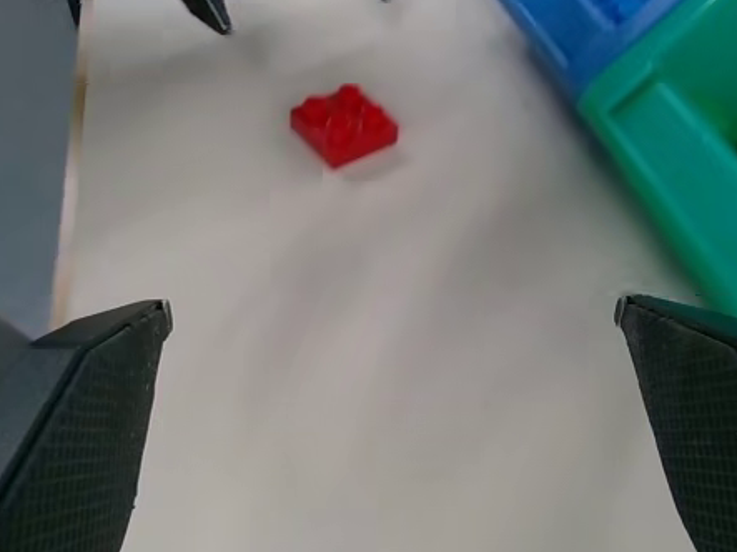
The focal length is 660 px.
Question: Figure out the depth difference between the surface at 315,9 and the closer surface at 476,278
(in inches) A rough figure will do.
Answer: 5

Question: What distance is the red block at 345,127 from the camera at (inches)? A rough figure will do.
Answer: 10

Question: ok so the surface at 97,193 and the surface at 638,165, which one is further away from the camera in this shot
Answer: surface at 97,193

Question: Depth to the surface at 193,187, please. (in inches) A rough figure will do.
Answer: 10

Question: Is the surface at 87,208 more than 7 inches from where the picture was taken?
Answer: Yes.

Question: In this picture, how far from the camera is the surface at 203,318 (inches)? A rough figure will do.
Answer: 8

